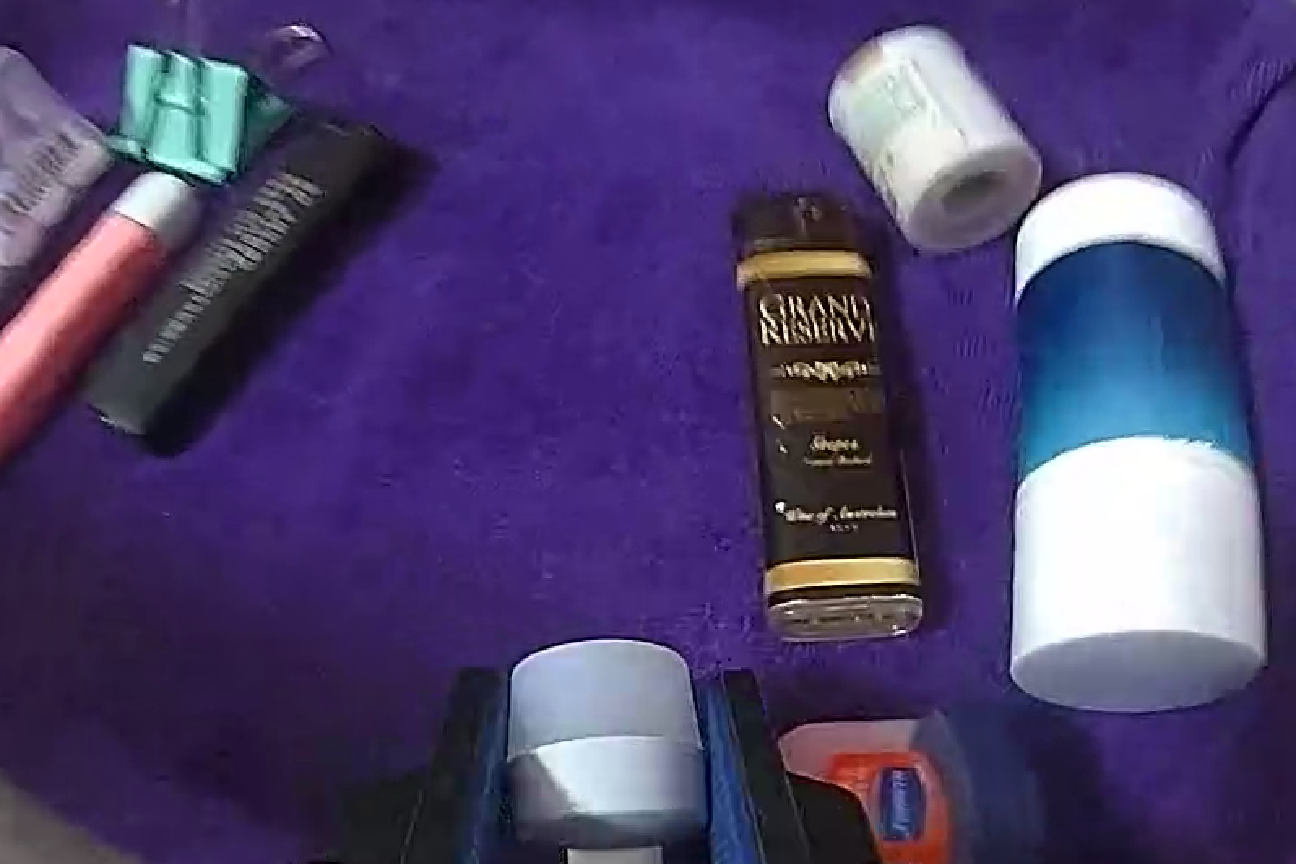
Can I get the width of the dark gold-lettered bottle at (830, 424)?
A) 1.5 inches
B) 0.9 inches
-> B)
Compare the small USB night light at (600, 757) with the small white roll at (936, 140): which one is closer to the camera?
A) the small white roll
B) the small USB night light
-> B)
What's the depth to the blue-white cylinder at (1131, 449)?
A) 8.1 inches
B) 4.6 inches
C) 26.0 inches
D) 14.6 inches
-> B)
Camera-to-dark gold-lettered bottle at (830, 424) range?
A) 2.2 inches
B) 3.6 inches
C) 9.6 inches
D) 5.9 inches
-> D)
